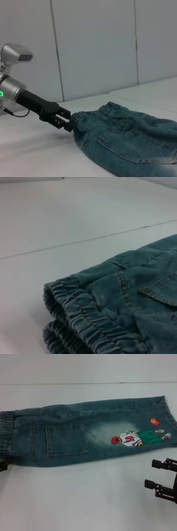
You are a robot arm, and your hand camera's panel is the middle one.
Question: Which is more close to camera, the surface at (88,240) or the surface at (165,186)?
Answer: The surface at (88,240)

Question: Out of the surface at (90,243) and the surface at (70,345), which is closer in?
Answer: The surface at (70,345)

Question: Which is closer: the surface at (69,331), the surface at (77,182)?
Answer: The surface at (69,331)

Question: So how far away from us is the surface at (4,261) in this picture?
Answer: 15.2in

